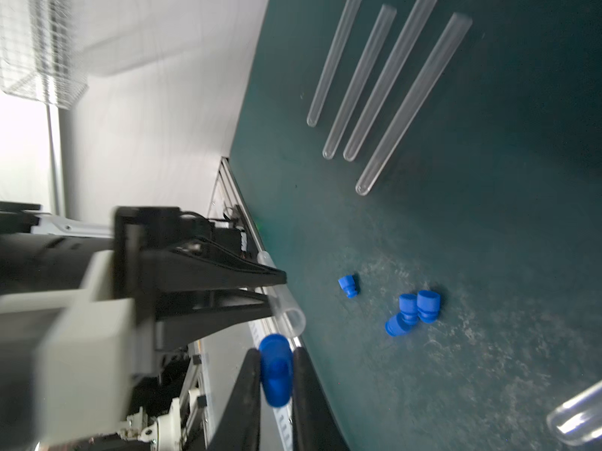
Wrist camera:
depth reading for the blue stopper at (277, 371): 8.4cm
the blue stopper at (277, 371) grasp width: 1.1cm
